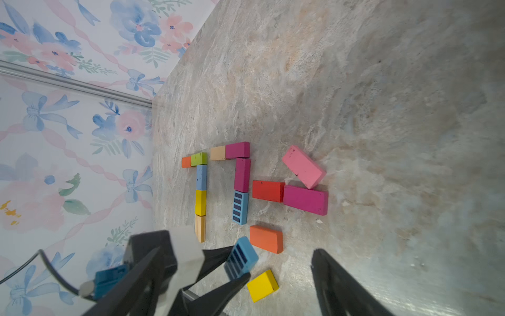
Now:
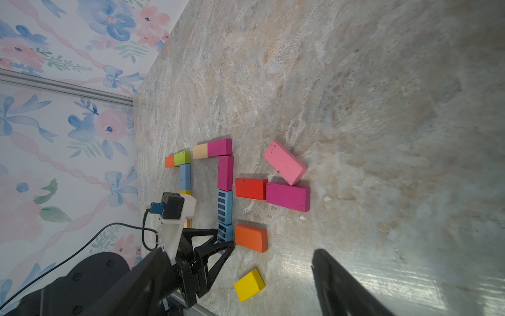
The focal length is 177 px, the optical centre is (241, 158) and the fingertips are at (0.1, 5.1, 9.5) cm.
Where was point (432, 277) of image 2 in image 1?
[453, 286]
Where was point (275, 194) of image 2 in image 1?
[292, 197]
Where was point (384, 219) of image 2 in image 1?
[404, 226]
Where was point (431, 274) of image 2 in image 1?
[452, 282]
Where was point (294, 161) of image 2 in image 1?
[313, 166]
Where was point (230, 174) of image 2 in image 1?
[247, 176]
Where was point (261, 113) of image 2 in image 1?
[280, 118]
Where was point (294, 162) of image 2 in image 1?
[313, 167]
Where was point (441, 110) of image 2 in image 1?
[465, 121]
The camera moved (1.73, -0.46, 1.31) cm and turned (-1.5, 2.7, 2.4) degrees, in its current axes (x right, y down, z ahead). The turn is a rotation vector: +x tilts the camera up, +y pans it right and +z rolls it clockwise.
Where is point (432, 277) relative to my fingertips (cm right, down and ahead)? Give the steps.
Same point in image 1: (453, 286)
Lens distortion: small, but non-square pixels can throw off triangulation
Depth by eye ≈ 15.9 cm
Right of the camera ≈ 17.2 cm
Down from the camera ≈ 10.0 cm
Offset = (right, down, depth) − fingertips = (17.2, 10.0, 15.9) − (0.1, 5.1, 9.5) = (17.1, 4.9, 6.4) cm
Between the fingers? no
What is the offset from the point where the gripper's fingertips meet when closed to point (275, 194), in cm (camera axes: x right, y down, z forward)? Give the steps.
Same point in image 1: (292, 197)
Lens distortion: small
Corrected for the turn = (292, 197) rotated by (1.5, -2.7, -2.4) degrees = (284, 190)
Disparity in x = 284 − 275 = 9 px, too small to triangulate
Depth by eye ≈ 25.7 cm
Right of the camera ≈ 4.9 cm
Down from the camera ≈ 5.0 cm
Offset = (right, down, depth) − fingertips = (4.9, 5.0, 25.7) − (0.1, 5.1, 9.5) = (4.8, -0.1, 16.2) cm
Between the fingers? no
